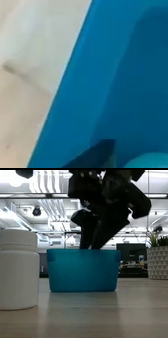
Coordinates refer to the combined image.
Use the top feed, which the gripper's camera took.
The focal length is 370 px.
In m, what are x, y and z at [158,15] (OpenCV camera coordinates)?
(0.035, -0.032, 0.175)

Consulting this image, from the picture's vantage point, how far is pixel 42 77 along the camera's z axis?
7.06 inches

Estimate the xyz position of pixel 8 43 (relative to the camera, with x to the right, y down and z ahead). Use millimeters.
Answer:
(-33, -19, 182)

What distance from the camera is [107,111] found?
175 mm

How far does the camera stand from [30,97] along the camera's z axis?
0.588ft

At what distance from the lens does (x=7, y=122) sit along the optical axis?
18.0 cm

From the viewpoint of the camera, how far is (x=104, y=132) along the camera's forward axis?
6.86 inches

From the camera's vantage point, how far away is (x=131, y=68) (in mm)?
175

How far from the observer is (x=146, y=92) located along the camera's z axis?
0.568 feet

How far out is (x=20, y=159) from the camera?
0.178 metres

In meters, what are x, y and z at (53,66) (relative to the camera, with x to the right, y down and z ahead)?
(-0.013, -0.008, 0.179)

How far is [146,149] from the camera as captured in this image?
17.1cm
